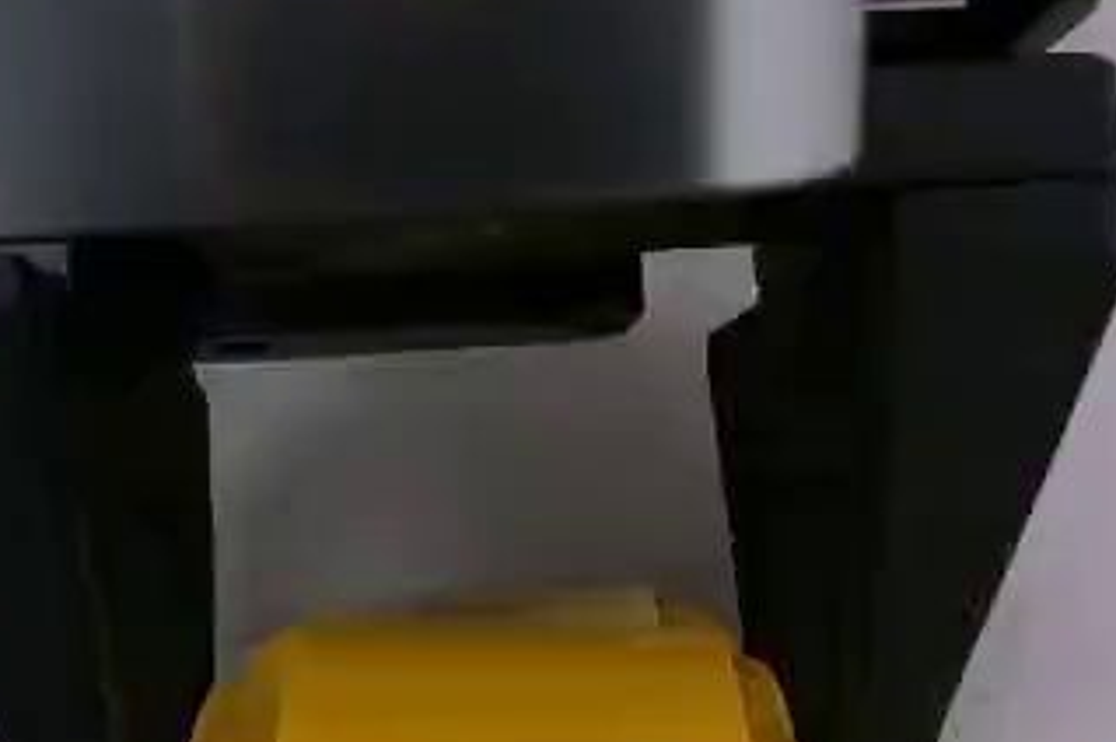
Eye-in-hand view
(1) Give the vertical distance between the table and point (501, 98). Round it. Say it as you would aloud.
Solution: Ten centimetres
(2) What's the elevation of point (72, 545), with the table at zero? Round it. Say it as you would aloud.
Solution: Six centimetres
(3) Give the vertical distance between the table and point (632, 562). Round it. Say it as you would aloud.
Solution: Zero centimetres
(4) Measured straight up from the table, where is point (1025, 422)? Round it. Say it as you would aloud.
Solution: Six centimetres
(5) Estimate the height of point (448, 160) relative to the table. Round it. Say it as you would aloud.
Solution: Ten centimetres
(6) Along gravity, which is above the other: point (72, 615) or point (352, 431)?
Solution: Point (72, 615)
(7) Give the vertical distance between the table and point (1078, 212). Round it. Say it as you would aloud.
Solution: Seven centimetres
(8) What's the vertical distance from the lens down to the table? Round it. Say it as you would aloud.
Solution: Fourteen centimetres
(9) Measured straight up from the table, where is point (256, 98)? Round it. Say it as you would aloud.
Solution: Ten centimetres
